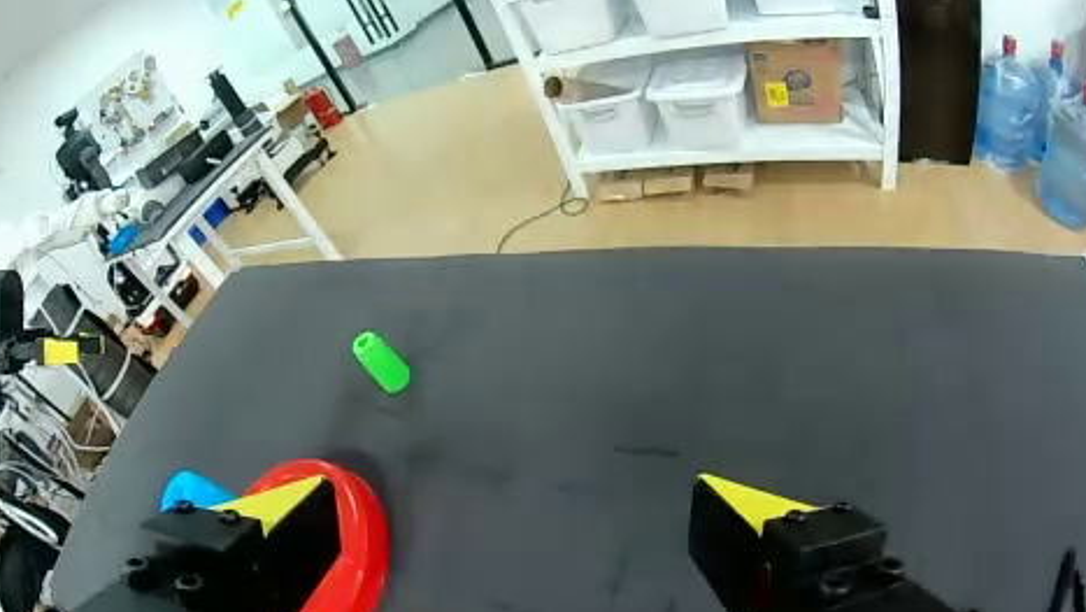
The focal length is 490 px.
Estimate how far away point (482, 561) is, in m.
0.280
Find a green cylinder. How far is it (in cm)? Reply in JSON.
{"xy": [375, 352], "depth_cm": 38.4}
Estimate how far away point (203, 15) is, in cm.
340.8
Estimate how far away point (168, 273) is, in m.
2.466
